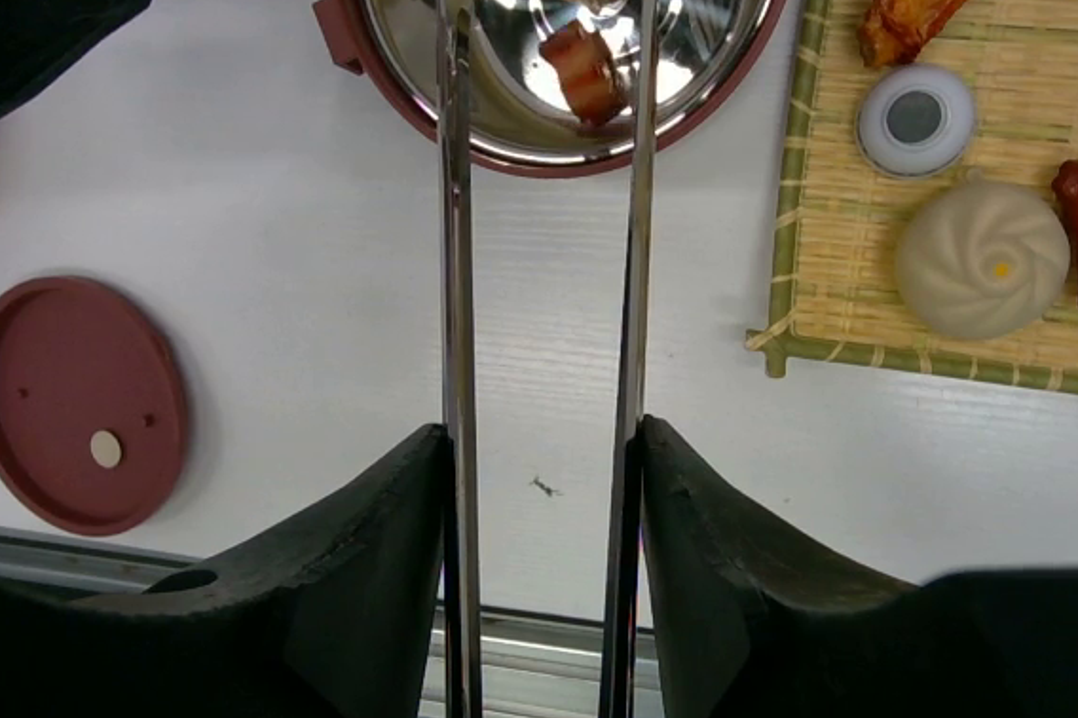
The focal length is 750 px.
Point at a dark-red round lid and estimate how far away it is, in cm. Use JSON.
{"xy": [76, 388], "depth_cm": 41.2}
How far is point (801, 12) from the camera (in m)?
0.289
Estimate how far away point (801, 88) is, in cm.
28.9
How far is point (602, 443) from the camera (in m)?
0.356
